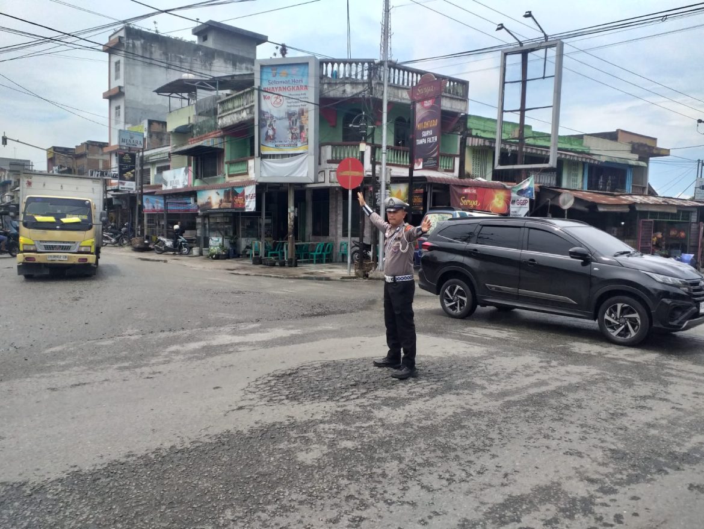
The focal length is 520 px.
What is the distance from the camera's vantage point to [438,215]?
15875mm

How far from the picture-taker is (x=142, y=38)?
41156mm

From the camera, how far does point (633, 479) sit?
3400mm

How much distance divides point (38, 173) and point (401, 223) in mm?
15722

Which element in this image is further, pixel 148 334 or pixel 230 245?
pixel 230 245

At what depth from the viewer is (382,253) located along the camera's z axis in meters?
16.1

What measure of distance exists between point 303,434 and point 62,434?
1.89 meters

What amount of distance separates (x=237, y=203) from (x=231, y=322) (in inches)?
471

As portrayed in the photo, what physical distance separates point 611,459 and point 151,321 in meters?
7.27

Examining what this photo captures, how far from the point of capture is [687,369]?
20.1 feet

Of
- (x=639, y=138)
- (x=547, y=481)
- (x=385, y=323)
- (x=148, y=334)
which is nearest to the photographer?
(x=547, y=481)

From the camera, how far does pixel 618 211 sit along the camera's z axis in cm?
2141

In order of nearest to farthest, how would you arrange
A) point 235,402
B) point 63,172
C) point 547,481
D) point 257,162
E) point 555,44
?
point 547,481
point 235,402
point 555,44
point 257,162
point 63,172

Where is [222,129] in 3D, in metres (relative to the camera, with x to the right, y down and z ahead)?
(-5.88, -6.13, 23.62)

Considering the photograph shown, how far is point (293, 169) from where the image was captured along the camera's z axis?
62.8ft

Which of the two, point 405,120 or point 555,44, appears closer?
point 555,44

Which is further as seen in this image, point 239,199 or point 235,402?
point 239,199

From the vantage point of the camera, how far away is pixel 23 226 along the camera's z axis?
13391 mm

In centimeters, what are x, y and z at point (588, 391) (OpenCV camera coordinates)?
(236, 126, 516)

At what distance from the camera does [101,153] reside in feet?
159

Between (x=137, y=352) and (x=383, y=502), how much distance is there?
4655 millimetres

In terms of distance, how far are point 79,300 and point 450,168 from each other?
1541 cm

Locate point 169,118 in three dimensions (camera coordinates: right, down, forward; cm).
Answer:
(-1154, -921, 3288)
